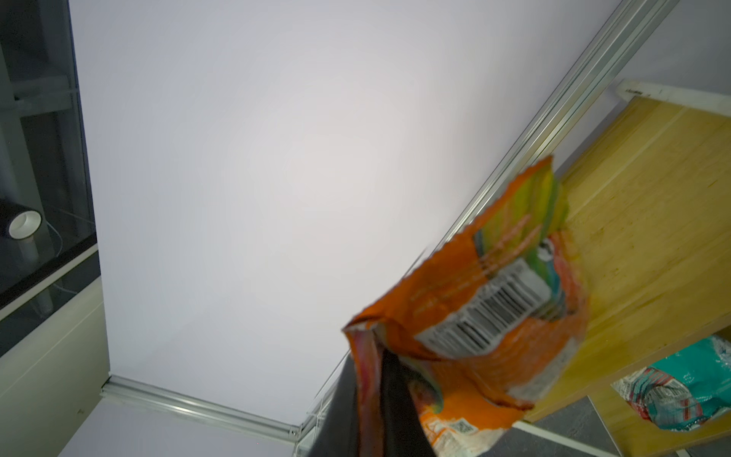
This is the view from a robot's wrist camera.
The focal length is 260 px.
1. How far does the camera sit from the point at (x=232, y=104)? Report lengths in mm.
337 mm
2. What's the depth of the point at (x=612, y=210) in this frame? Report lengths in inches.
10.0 in
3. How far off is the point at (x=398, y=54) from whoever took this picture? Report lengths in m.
0.297 m
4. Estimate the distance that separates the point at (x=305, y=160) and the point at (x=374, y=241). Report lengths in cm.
16.7 cm
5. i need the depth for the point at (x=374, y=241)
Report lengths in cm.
43.8 cm
